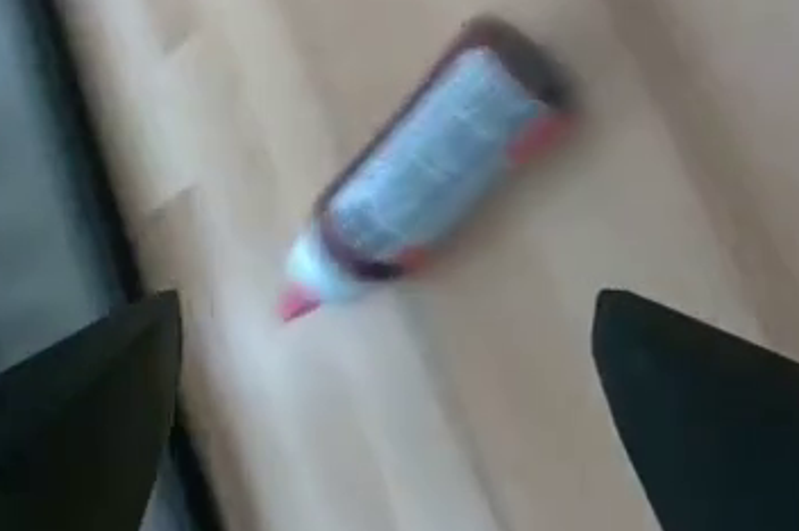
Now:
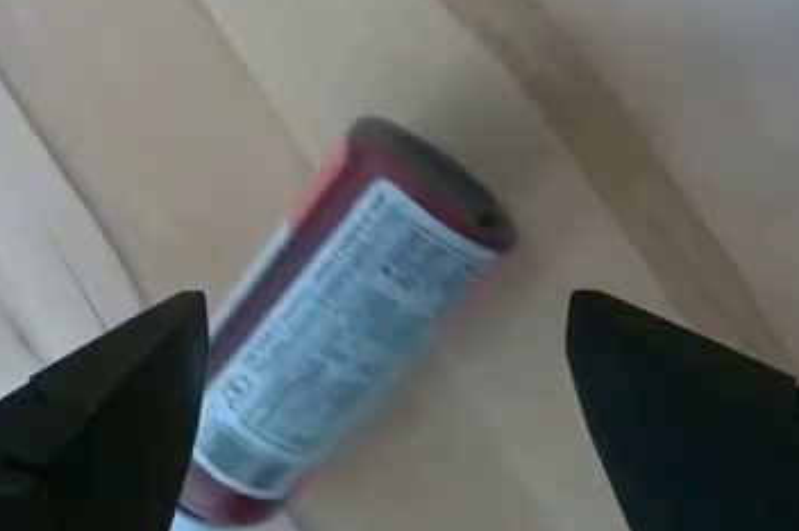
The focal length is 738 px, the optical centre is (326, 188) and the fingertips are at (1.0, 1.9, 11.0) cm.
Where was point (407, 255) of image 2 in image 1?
[485, 101]
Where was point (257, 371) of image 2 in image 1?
[384, 168]
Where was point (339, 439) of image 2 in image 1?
[432, 228]
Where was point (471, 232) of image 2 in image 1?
[537, 93]
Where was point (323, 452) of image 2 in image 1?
[420, 234]
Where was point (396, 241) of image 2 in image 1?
[479, 91]
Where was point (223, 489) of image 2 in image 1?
[354, 253]
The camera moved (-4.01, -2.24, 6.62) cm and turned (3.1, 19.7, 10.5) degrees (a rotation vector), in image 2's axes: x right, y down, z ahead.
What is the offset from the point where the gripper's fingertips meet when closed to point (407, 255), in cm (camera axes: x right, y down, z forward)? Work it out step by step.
Match in image 1: (485, 101)
Lens distortion: small
Corrected for the turn = (485, 101) rotated by (-3.1, -19.7, -10.5) degrees = (215, 138)
Parallax in x = 215 - 407 = -192 px
Pixels from centre = 215 - 326 = -111 px
Depth = (focal length × move right - pixels from centre × move ahead) / parallax = (738 × (-4.01) - (-111) × 6.62) / (-192) = (-2959.38 - (-734.82)) / (-192) = -2224.56 / (-192) = 11.6 cm
Right of the camera = (x - centre x) × depth / focal length = (407 - 326) × 11.6 / 738 = 1.3 cm
Down from the camera = (y - centre y) × depth / focal length = (255 - 188) × 11.6 / 738 = 1.1 cm
Offset = (right, down, depth) - fingertips = (1.3, 1.1, 11.6) - (1.0, 1.9, 11.0) = (0.3, -0.8, 0.6) cm
Between the fingers? maybe
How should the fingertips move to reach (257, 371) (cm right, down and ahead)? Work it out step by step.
Match in image 1: (384, 168)
Lens distortion: small
Corrected for the turn = (384, 168) rotated by (-3.1, -19.7, -10.5) degrees = (126, 221)
Parallax in y = 221 - 371 = -150 px
Pixels from centre = 221 - 188 = 33 px
Depth = (focal length × move down - pixels from centre × move ahead) / parallax = (738 × (-2.24) - 33 × 6.62) / (-150) = (-1653.12 - 218.46) / (-150) = -1871.58 / (-150) = 12.5 cm
Right of the camera = (x - centre x) × depth / focal length = (257 - 326) × 12.5 / 738 = -1.2 cm
Down from the camera = (y - centre y) × depth / focal length = (371 - 188) × 12.5 / 738 = 3.1 cm
Offset = (right, down, depth) - fingertips = (-1.2, 3.1, 12.5) - (1.0, 1.9, 11.0) = (-2.2, 1.2, 1.5) cm
Between the fingers? maybe
